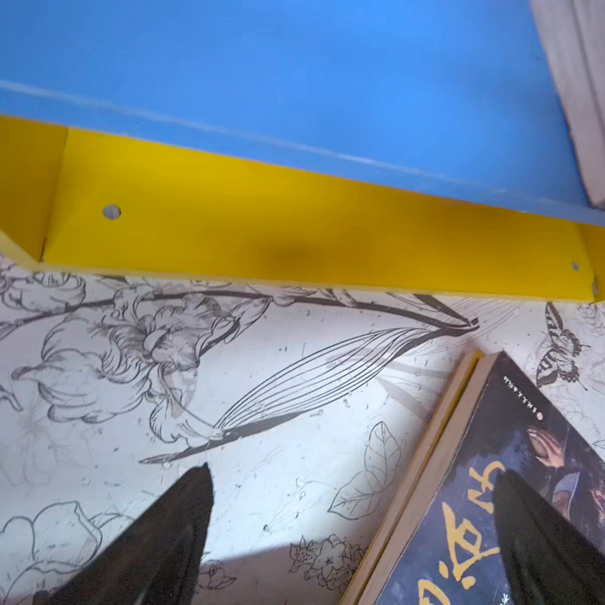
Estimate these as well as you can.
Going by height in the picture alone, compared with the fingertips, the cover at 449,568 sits lower.
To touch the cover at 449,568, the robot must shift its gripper 5.9 cm right, 13.5 cm down and 4.9 cm forward.
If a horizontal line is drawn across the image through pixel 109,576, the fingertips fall above it.
